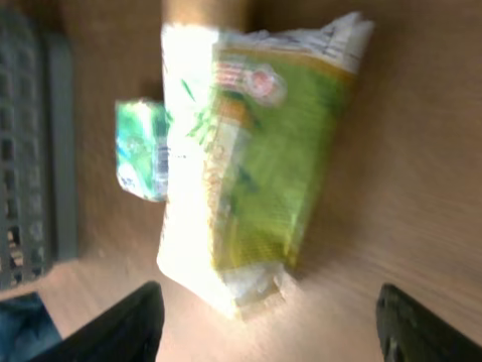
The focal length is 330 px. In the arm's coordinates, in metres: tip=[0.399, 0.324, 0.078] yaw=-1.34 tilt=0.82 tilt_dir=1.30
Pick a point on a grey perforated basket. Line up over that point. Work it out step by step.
Grey perforated basket: at (2, 234)
Spot straight below the gripper: (388, 245)
Offset right in the picture ≈ -0.443 m
Offset up in the picture ≈ -0.055 m (measured parallel to the ground, though from here the point appears above the landing spot)
Picture right, in the arm's axes = (cos(yaw), sin(yaw)) = (cos(-1.34), sin(-1.34)) = (0.229, -0.973)
Picture up, in the arm's axes = (-sin(yaw), cos(yaw)) = (0.973, 0.229)
Move = offset right · picture right + offset up · picture up = -0.443 · (0.229, -0.973) + (-0.055) · (0.973, 0.229) = (-0.155, 0.418) m
Goal = tip + move = (0.399, 0.324) + (-0.155, 0.418) = (0.244, 0.742) m
Length of the move = √((-0.155)² + 0.418²) = 0.446 m
Lined up already (within 0.02 m)? 0.446 ≥ 0.02, so no
